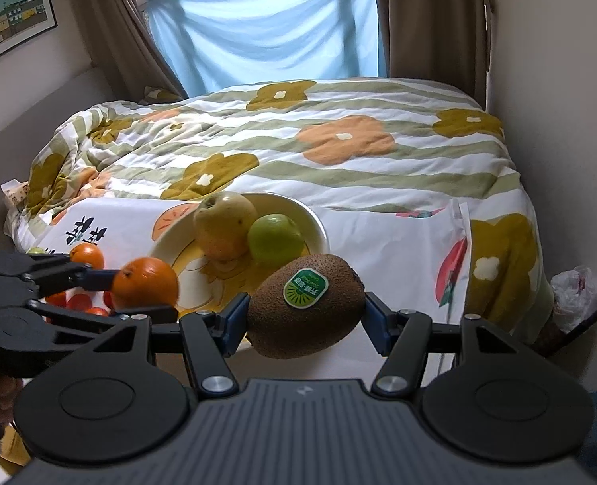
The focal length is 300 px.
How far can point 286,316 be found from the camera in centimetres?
11.6

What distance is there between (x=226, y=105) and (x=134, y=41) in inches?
35.52

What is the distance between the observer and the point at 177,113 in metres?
1.165

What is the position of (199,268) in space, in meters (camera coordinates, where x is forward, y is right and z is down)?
(0.320, -0.111, 0.030)

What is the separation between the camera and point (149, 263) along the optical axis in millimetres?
205

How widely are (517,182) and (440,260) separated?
1.501 feet

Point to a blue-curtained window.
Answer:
[268, 31]

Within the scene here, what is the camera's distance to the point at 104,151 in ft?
3.465

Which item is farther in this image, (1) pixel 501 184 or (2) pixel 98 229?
(1) pixel 501 184

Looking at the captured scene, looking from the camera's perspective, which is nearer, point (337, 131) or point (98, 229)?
point (98, 229)

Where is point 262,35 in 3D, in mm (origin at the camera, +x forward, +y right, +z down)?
(1292, -199, -1095)

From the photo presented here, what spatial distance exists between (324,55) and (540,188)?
1.207 metres

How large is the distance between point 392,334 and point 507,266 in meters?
0.479

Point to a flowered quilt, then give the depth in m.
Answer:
(300, 142), 0.828 m

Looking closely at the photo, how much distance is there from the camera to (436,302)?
9.48 inches

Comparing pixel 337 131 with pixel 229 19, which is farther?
pixel 229 19

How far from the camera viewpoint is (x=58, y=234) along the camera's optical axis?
44.3 centimetres

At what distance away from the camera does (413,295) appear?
256mm

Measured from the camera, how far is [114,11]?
1078mm
